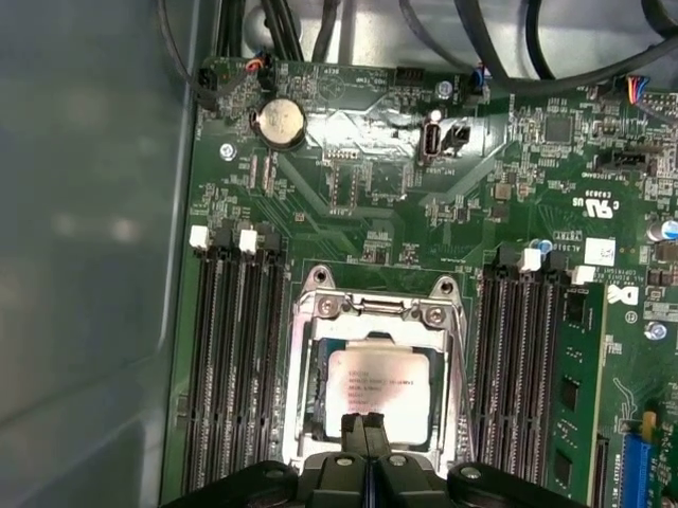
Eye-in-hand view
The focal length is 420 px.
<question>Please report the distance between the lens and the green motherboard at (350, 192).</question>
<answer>8 inches.</answer>
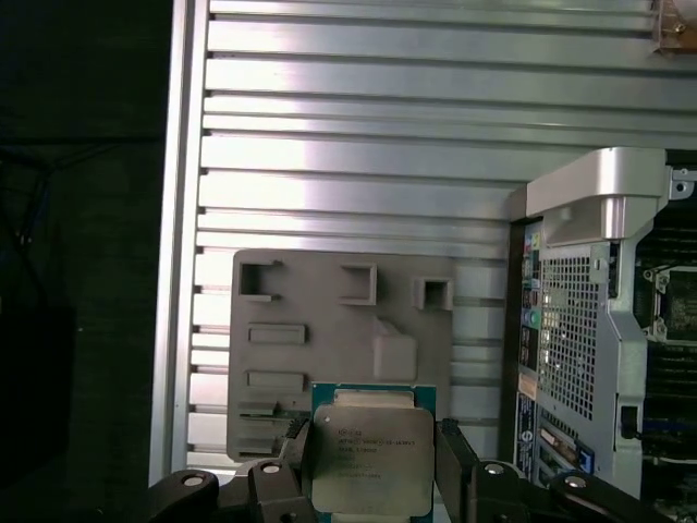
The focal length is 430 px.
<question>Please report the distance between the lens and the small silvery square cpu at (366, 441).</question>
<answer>6 inches.</answer>
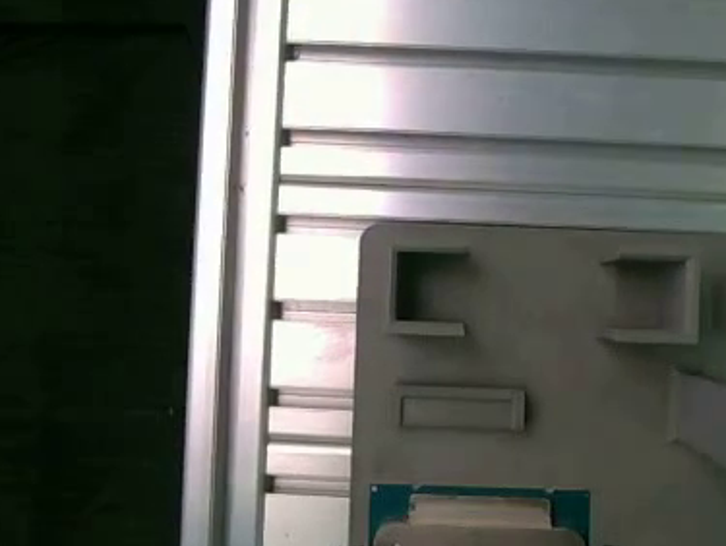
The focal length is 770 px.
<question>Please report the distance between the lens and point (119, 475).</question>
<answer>48 inches.</answer>
